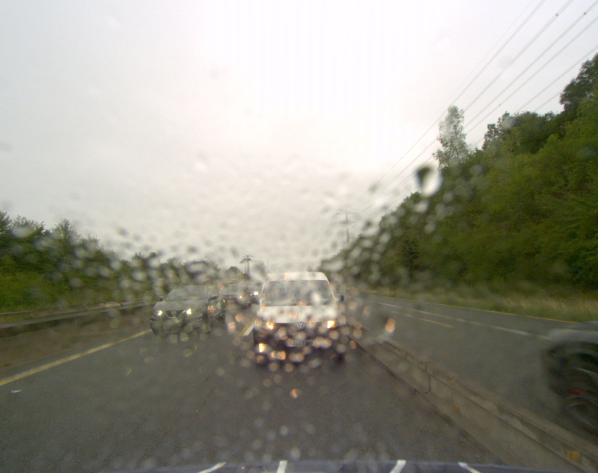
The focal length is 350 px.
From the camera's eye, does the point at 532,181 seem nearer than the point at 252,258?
Yes

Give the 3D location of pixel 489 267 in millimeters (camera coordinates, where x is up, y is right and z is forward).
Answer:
(-1981, 11275, 21179)

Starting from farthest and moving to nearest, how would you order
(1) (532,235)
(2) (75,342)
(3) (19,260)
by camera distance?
(3) (19,260) > (1) (532,235) > (2) (75,342)

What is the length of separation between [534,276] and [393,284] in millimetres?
22149

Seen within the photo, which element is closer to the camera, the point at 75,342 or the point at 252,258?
the point at 75,342

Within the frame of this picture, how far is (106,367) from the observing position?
691cm

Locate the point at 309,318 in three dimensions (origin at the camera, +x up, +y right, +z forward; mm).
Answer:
(-1573, 187, 6466)

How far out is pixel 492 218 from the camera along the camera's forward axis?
84.5 ft

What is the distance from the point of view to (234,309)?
22471mm

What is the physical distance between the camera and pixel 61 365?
723cm

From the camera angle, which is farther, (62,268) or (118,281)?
(118,281)

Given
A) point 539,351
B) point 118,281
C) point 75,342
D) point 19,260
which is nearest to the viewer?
point 539,351

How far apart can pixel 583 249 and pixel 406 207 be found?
40.9 meters

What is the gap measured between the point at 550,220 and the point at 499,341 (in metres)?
13.6

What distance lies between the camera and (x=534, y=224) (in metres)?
21.3

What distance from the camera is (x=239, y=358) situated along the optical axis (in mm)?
7521

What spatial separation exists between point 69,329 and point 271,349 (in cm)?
699

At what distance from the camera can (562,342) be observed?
8.33 metres

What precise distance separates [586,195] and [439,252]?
10801 millimetres

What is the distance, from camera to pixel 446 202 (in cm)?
4364

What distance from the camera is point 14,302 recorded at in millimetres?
33643

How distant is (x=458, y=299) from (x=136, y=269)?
7187cm

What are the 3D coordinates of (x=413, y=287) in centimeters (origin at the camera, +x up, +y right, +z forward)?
(-517, 1112, 3424)
